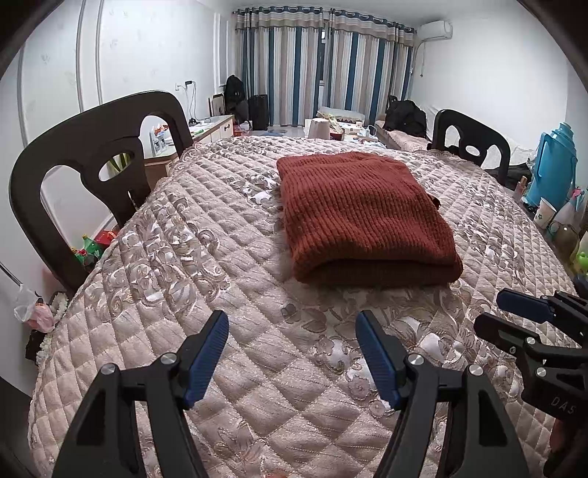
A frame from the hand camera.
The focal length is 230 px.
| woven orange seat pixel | Not visible. |
